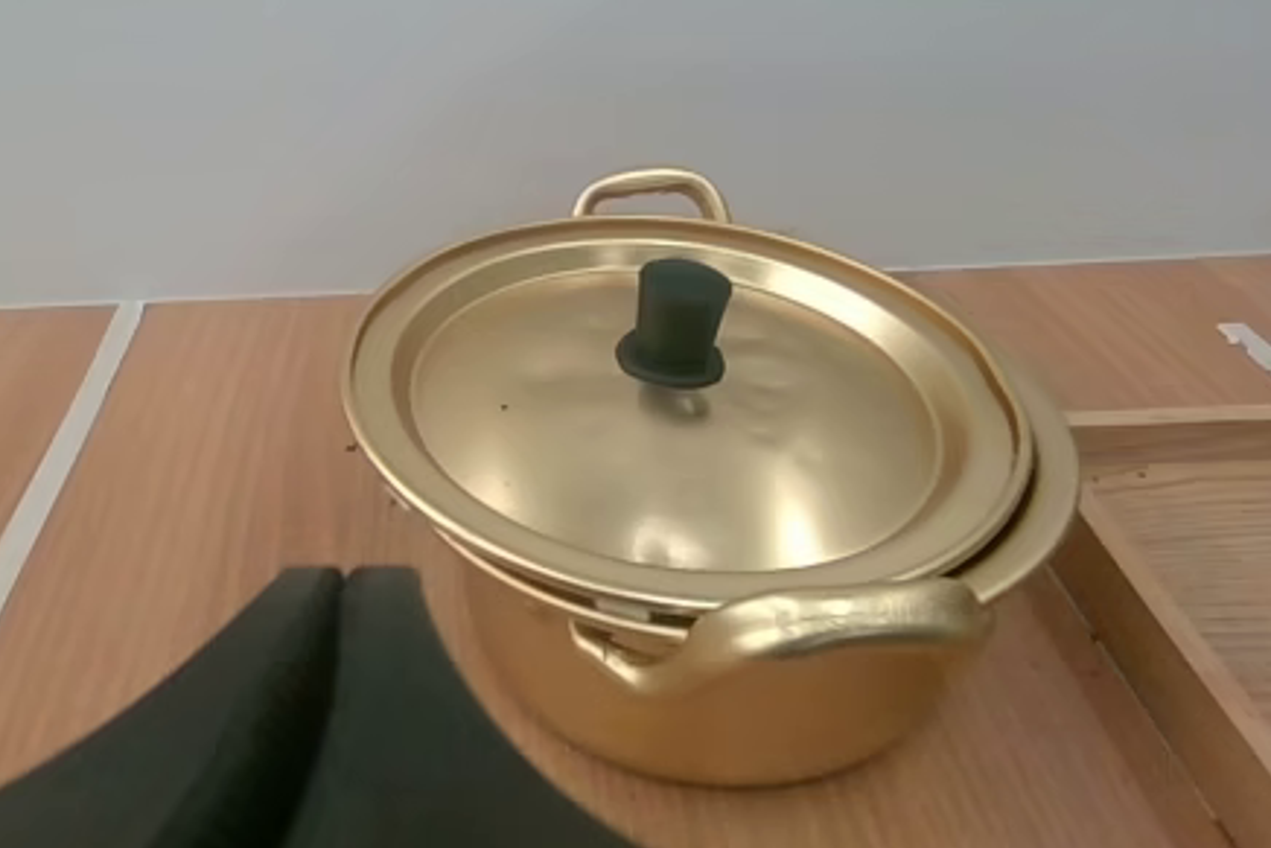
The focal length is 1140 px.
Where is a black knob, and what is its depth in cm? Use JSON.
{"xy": [671, 351], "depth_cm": 27.8}
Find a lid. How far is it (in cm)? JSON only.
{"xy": [654, 409], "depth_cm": 27.5}
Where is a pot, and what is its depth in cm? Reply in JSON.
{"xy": [736, 488], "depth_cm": 25.2}
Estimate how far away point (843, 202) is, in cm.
48.5
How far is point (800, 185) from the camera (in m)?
0.481
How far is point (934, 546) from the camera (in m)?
0.236
